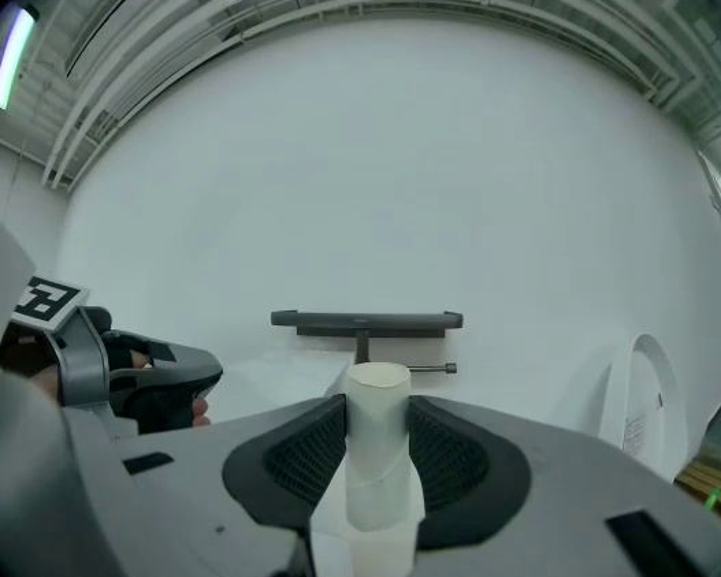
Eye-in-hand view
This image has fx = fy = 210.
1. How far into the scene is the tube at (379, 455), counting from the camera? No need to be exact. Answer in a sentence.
The estimated depth of the tube at (379, 455) from the camera is 10 cm.
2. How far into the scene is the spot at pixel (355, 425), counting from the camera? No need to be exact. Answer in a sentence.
The estimated depth of the spot at pixel (355, 425) from the camera is 10 cm.
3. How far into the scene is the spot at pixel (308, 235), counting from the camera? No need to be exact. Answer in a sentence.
The estimated depth of the spot at pixel (308, 235) from the camera is 42 cm.
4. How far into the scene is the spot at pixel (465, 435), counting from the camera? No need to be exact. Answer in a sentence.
The estimated depth of the spot at pixel (465, 435) from the camera is 6 cm.
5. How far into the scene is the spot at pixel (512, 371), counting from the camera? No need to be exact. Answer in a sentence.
The estimated depth of the spot at pixel (512, 371) from the camera is 33 cm.
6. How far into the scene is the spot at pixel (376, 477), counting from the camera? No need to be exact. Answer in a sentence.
The estimated depth of the spot at pixel (376, 477) from the camera is 10 cm.
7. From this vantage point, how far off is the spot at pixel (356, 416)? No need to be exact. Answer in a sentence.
The distance between the camera and the spot at pixel (356, 416) comes out to 10 cm.
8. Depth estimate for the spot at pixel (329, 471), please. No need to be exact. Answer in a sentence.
The depth of the spot at pixel (329, 471) is 8 cm.
